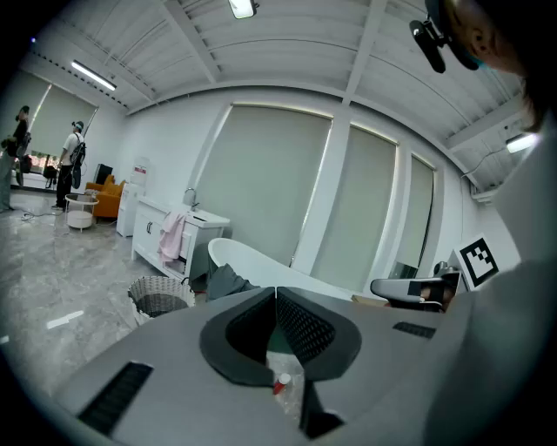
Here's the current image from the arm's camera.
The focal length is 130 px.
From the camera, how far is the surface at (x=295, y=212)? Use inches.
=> The surface at (x=295, y=212) sits about 59.4 in away.
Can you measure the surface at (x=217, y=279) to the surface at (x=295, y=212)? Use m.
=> Looks like 1.107 m.
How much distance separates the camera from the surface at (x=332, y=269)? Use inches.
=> Close to 56.2 in.
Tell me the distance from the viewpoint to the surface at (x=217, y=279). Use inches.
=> Depth: 25.4 in.
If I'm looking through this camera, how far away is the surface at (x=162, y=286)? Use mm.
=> Estimated at 675 mm.
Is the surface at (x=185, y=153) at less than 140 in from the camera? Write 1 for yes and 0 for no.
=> 1
